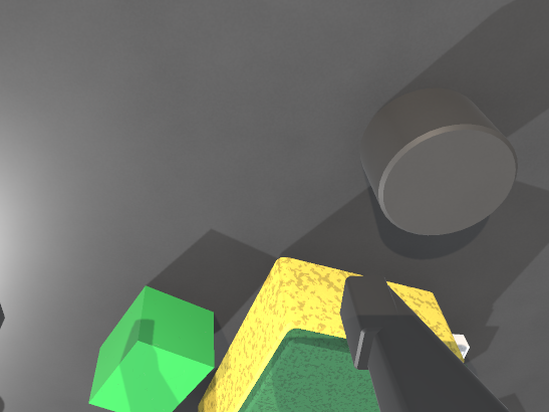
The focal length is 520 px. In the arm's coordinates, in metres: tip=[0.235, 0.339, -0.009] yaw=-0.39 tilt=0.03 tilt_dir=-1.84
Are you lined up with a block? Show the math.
Block: pixel (154, 355)
Where the gripper would land: (185, 132)
Error right in the picture ≈ -0.014 m
Error up in the picture ≈ -0.079 m
Picture right, in the arm's axes = (cos(yaw), sin(yaw)) = (cos(-0.39), sin(-0.39)) = (0.925, -0.380)
Picture up, in the arm's axes = (-sin(yaw), cos(yaw)) = (0.380, 0.925)
Move = error right × picture right + error up × picture up = -0.014 × (0.925, -0.380) + (-0.079) × (0.380, 0.925) = (-0.043, -0.068) m
Target = tip + move = (0.235, 0.339) + (-0.043, -0.068) = (0.192, 0.271) m
Length of the move = √((-0.043)² + (-0.068)²) = 0.080 m
Lined up (within 0.02 m)? 0.080 ≥ 0.02, so no
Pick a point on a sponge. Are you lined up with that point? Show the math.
Sponge: pixel (303, 347)
Where the gripper would land: (185, 132)
Error right in the picture ≈ 0.037 m
Error up in the picture ≈ -0.057 m
Picture right, in the arm's axes = (cos(yaw), sin(yaw)) = (cos(-0.39), sin(-0.39)) = (0.925, -0.380)
Picture up, in the arm's axes = (-sin(yaw), cos(yaw)) = (0.380, 0.925)
Move = error right × picture right + error up × picture up = 0.037 × (0.925, -0.380) + (-0.057) × (0.380, 0.925) = (0.013, -0.067) m
Target = tip + move = (0.235, 0.339) + (0.013, -0.067) = (0.248, 0.272) m
Length of the move = √(0.013² + (-0.067)²) = 0.068 m
Lined up (within 0.02 m)? 0.068 ≥ 0.02, so no
